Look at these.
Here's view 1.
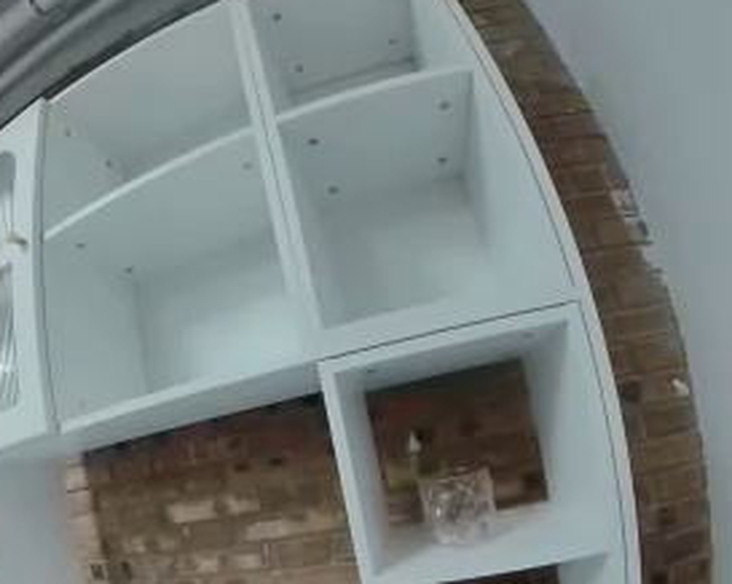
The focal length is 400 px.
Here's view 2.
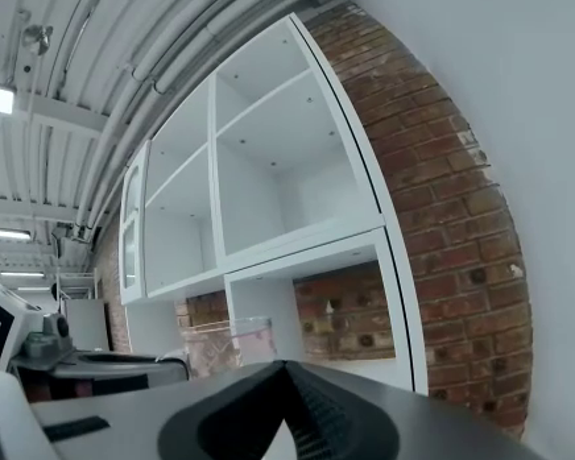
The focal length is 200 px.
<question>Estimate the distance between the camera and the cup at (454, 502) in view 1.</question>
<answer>~41.7 centimeters</answer>
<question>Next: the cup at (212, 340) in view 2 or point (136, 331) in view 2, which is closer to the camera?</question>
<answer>the cup at (212, 340) in view 2</answer>
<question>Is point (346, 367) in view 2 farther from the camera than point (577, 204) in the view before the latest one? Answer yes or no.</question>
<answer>no</answer>
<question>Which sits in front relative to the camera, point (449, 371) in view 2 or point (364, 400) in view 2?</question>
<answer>point (364, 400) in view 2</answer>
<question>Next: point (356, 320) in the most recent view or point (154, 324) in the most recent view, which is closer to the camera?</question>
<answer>point (356, 320) in the most recent view</answer>
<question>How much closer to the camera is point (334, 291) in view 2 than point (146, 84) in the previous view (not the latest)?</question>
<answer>19.5 centimeters</answer>
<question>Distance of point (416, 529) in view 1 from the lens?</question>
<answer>~55.3 centimeters</answer>
